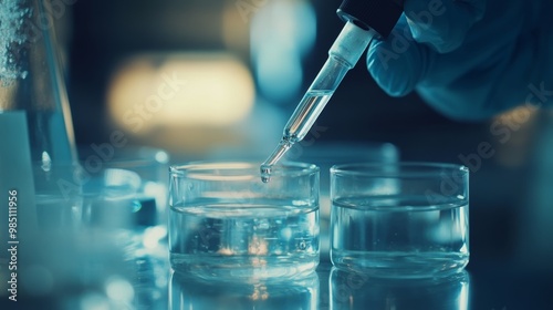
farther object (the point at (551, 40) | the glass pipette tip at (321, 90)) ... the point at (551, 40)
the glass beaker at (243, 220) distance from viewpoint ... 0.383 meters
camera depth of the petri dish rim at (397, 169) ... 0.416 meters
